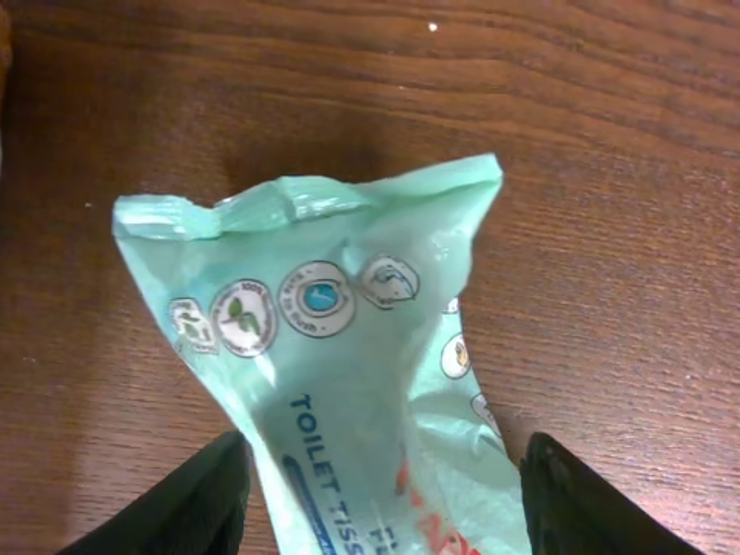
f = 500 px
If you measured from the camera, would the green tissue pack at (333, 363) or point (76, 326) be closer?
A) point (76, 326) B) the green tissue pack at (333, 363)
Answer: B) the green tissue pack at (333, 363)
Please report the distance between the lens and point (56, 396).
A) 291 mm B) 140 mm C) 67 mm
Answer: B) 140 mm
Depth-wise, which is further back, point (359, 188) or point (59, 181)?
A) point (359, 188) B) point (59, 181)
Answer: B) point (59, 181)
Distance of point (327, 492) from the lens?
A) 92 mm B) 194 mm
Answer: A) 92 mm
